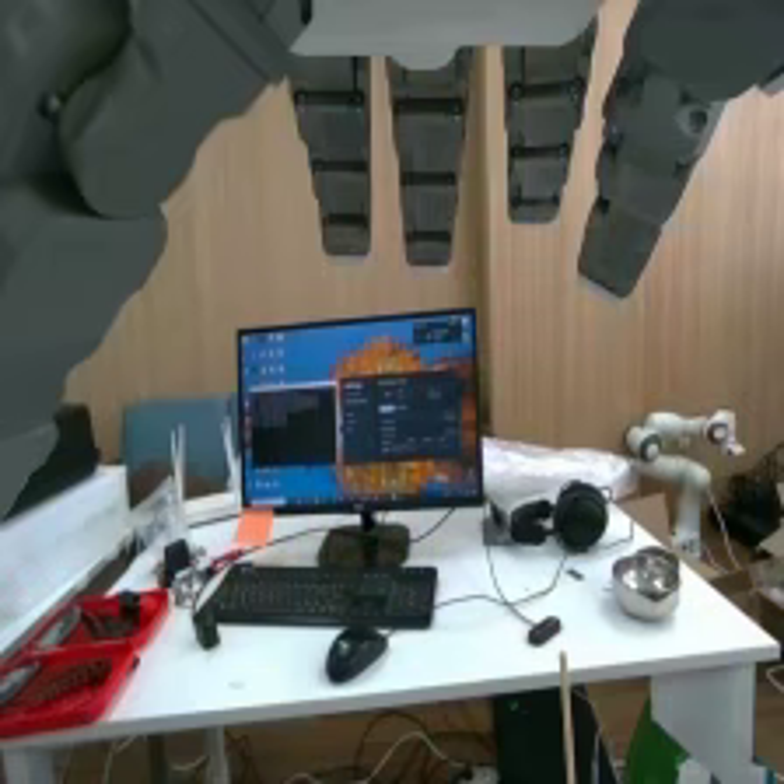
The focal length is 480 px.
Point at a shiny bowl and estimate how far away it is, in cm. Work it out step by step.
Position in the image: (645, 582)
Edge pixels: (614, 582), (680, 582)
Span in pixels = 680 - 614 = 66 px
Actual span ≈ 11.4 cm
Distance from the camera = focal length * actual span / span in pixels = 480 * 11.4 / 66 = 82.9 cm
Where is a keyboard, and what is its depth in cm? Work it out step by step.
Position in the image: (250, 593)
Edge pixels: (215, 594), (432, 598)
Span in pixels = sqrt((432 - 215)^2 + (598 - 594)^2) = 217 px
Actual span ≈ 42.6 cm
Distance from the camera = focal length * actual span / span in pixels = 480 * 42.6 / 217 = 94.2 cm
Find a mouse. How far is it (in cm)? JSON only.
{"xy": [355, 649], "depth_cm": 73.7}
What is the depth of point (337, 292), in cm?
271.0
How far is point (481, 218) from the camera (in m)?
2.69
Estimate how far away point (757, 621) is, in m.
1.93
